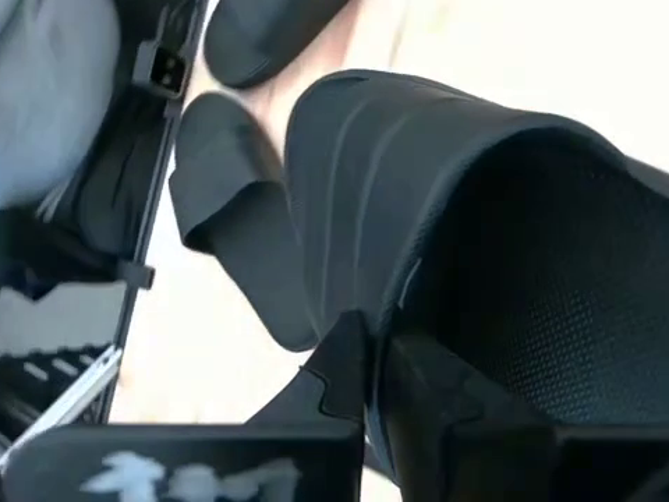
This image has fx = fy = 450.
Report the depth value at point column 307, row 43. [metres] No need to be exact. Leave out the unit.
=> 0.42
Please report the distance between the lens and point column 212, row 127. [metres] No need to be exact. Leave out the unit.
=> 0.43
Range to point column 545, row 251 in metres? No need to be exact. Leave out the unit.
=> 0.15
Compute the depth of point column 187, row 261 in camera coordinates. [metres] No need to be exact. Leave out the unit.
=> 0.48
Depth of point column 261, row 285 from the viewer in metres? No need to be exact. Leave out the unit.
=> 0.41
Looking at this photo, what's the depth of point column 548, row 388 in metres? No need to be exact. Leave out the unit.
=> 0.14
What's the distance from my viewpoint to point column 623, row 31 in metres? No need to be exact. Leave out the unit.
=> 0.33
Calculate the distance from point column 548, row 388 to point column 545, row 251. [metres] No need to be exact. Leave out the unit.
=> 0.04
